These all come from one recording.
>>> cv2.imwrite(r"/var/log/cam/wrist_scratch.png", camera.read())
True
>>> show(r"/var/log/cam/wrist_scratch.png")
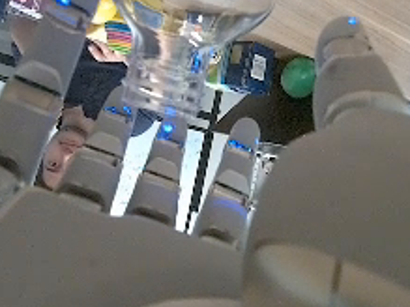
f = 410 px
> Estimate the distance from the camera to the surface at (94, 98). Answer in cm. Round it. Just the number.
143
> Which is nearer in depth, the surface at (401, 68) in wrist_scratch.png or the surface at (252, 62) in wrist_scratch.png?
surface at (401, 68) in wrist_scratch.png
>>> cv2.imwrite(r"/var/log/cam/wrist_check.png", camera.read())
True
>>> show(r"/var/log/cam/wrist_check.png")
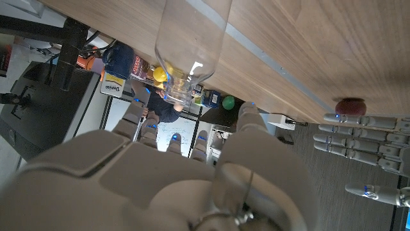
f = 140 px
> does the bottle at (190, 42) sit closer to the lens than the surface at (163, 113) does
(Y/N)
Y
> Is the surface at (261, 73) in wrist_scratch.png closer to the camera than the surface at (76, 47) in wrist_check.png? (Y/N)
N
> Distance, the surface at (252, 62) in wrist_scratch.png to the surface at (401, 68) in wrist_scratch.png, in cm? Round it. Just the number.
29
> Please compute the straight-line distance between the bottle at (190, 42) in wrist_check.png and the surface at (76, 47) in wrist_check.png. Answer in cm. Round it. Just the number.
42
